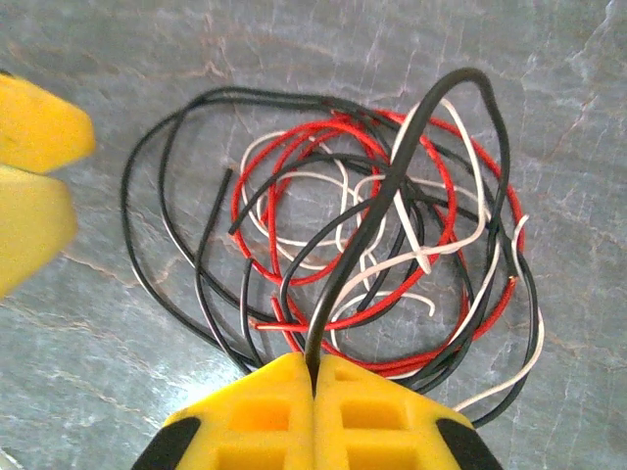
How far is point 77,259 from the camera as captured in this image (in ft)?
0.696

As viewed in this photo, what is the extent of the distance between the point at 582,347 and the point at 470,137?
11.1cm

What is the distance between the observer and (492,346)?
0.182 meters

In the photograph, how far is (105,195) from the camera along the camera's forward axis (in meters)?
0.213

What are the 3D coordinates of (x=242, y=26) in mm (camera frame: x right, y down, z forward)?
(-41, -113, 209)

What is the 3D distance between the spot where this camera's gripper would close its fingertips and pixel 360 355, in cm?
10.1

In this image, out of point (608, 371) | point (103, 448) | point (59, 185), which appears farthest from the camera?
point (103, 448)

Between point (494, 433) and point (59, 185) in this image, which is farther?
point (494, 433)

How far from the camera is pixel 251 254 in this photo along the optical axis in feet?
0.654

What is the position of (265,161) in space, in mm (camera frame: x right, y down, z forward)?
(-28, -37, 202)

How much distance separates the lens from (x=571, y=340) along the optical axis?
177 millimetres

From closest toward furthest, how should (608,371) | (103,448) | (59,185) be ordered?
(59,185) < (608,371) < (103,448)

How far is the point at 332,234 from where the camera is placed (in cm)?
19.4

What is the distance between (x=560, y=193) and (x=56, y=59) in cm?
28.5

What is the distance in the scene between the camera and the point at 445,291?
0.186 m

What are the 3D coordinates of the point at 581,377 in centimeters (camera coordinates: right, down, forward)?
(12.2, 6.7, 17.6)

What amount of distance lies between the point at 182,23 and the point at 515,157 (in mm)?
192

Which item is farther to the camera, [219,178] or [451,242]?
[219,178]

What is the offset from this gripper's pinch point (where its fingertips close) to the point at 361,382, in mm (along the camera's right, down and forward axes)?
(9, -5, -17)

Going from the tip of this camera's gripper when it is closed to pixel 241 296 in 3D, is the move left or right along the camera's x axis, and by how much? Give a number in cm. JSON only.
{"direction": "left", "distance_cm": 3.8}

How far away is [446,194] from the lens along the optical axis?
18.9 centimetres

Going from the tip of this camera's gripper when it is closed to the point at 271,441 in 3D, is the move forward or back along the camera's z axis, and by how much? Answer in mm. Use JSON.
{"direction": "back", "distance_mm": 36}

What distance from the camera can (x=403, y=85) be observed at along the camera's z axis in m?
0.195

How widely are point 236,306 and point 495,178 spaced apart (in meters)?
0.143

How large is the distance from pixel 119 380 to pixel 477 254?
198 mm

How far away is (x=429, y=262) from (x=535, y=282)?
0.051m

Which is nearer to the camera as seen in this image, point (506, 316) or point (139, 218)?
point (506, 316)
